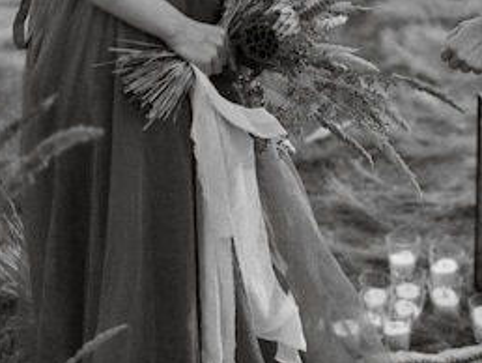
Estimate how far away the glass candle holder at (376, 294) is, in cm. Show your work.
Edge pixels: (375, 268), (378, 314)
Physical size ~ 10.3 cm
Size in the image = sqrt((378 - 375)**2 + (314 - 268)**2) = 46 px
Focal length ~ 1550 px
Depth = focal length * physical size / size in the image = 1550 * 10.3 / 46 = 347.1 cm
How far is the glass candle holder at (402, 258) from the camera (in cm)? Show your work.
Edge pixels: (402, 227), (402, 281)
Physical size ~ 12.5 cm
Size in the image = 281 - 227 = 54 px
Depth = focal length * physical size / size in the image = 1550 * 12.5 / 54 = 358.8 cm
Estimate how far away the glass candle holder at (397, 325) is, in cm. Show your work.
Edge pixels: (405, 300), (393, 350)
Physical size ~ 11.2 cm
Size in the image = sqrt((405 - 393)**2 + (350 - 300)**2) = 51 px
Depth = focal length * physical size / size in the image = 1550 * 11.2 / 51 = 340.4 cm
